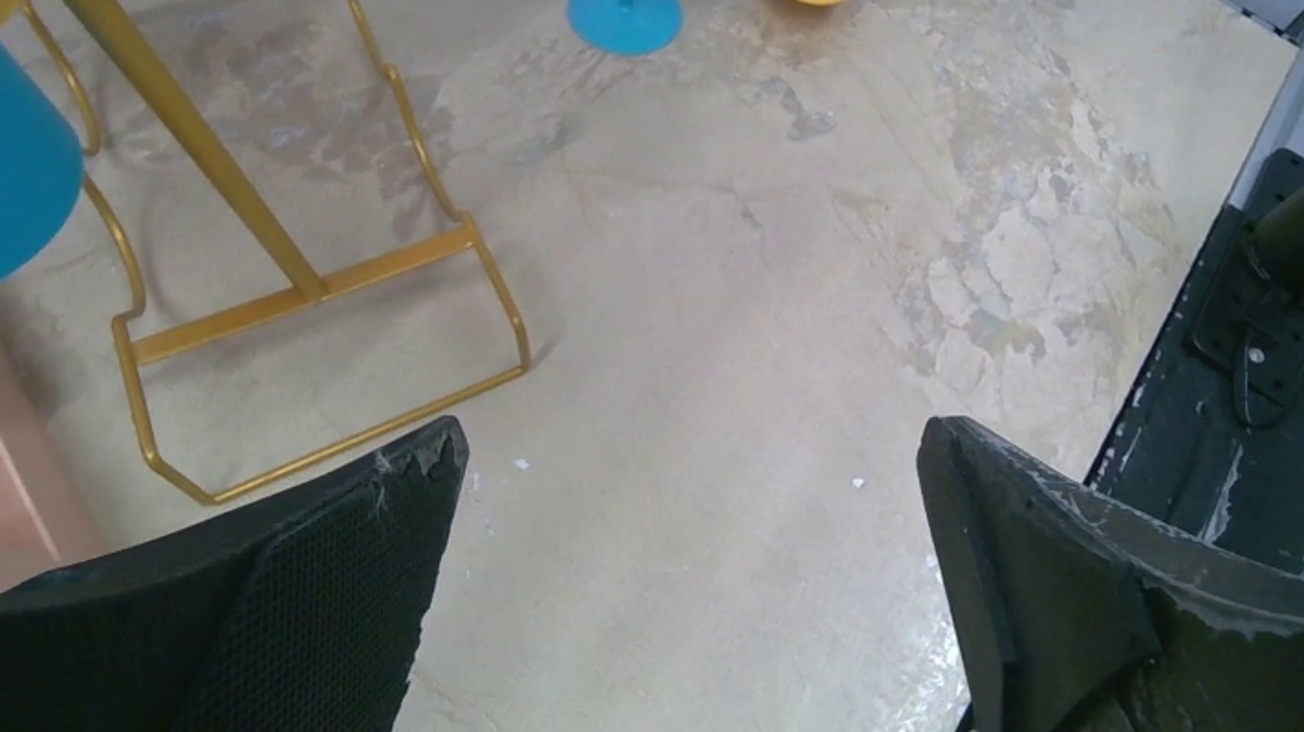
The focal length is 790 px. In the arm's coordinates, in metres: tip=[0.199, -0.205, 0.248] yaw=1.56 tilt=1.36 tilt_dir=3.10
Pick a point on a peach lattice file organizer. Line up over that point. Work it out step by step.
Peach lattice file organizer: pixel (28, 529)
Going straight down, the gripper lands at: (654, 618)
Error right in the image ≈ -0.253 m
Error up in the image ≈ 0.024 m
Image right, in the arm's axes = (cos(yaw), sin(yaw)) = (cos(1.56), sin(1.56)) = (0.011, 1.000)
Image up, in the arm's axes = (-sin(yaw), cos(yaw)) = (-1.000, 0.011)
Move = error right * image right + error up * image up = -0.253 * (0.011, 1.000) + 0.024 * (-1.000, 0.011) = (-0.027, -0.253) m
New position = tip + move = (0.199, -0.205) + (-0.027, -0.253) = (0.172, -0.458) m
Distance to move = sqrt((-0.027)^2 + (-0.253)^2) = 0.254 m
Lined up to begin with (within 0.02 m)? 0.254 >= 0.02, so no
